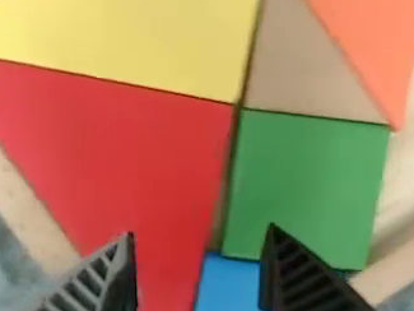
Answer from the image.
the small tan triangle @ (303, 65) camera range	13.5 cm
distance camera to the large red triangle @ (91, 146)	13.5 cm
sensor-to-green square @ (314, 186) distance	13.8 cm
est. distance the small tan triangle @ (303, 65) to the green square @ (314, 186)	2.9 cm
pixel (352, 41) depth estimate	13.5 cm
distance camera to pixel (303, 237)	14.0 cm
